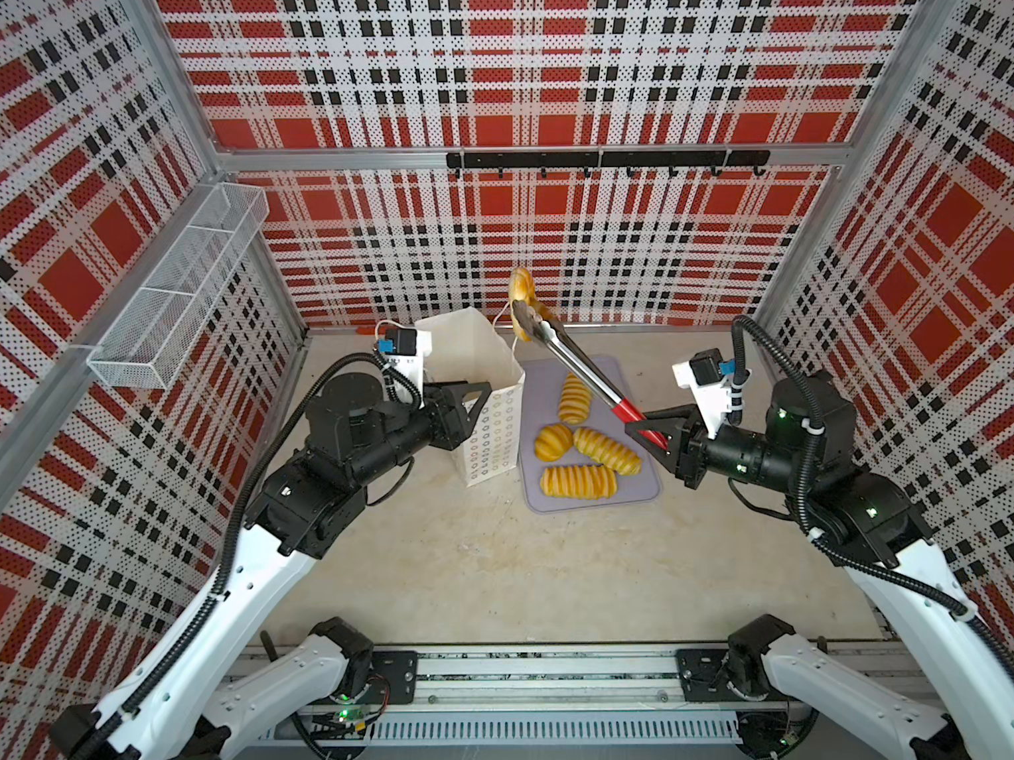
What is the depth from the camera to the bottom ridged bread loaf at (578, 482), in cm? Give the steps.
Edge pixels: (539, 482), (618, 482)
True span ≈ 14.9 cm
Span in pixels = 618 - 539 = 79 px
Focal length ≈ 490 px
Distance from the camera = focal length × true span / span in pixels = 490 × 14.9 / 79 = 92.4 cm
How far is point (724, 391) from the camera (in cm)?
52.6
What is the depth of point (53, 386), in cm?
58.3
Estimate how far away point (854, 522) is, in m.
0.426
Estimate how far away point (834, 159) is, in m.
0.912
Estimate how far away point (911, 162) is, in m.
0.806
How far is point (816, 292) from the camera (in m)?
1.055
